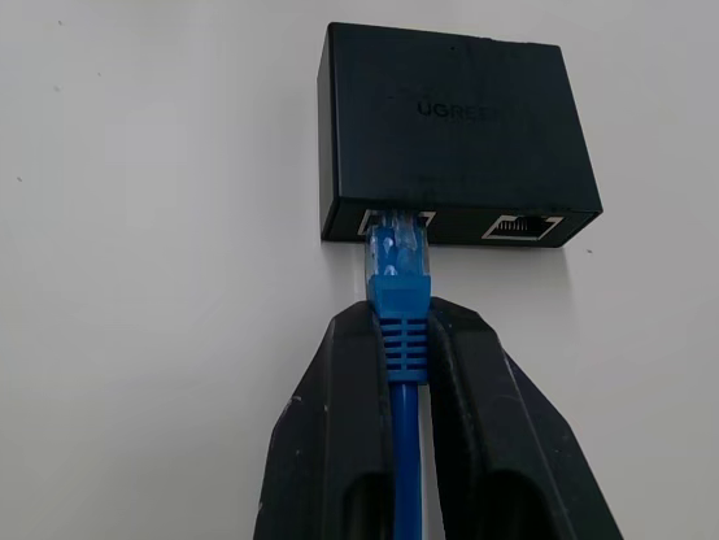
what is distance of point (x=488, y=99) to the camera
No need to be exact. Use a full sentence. Looking through the camera, point (x=488, y=99) is about 11 cm away.
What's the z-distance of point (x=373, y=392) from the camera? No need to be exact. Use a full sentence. Point (x=373, y=392) appears at a camera distance of 7 cm.
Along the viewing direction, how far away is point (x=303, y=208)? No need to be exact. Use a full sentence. From the viewpoint of this photo, point (x=303, y=208) is 11 cm away.
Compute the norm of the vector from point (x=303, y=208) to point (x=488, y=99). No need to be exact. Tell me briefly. Straight-line distance, point (x=303, y=208) to point (x=488, y=99): 5 cm.
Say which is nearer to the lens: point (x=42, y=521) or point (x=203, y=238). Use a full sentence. Looking at point (x=42, y=521) and point (x=203, y=238), the camera sits closer to point (x=42, y=521).
